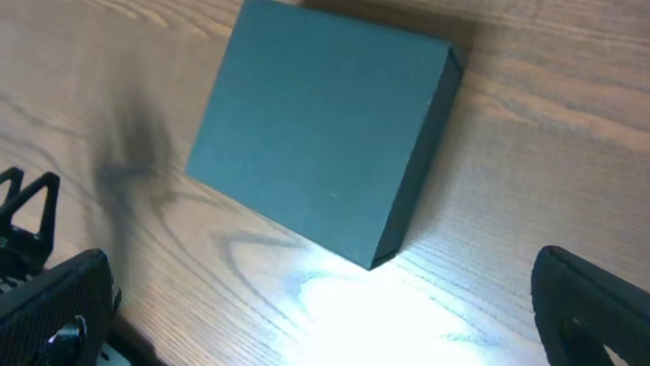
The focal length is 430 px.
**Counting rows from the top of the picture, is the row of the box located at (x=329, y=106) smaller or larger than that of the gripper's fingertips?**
smaller

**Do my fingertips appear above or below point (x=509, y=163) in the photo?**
below

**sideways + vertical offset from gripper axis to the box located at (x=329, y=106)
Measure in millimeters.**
right: 10, down: 64

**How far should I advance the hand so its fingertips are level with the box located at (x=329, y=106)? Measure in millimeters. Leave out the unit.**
259

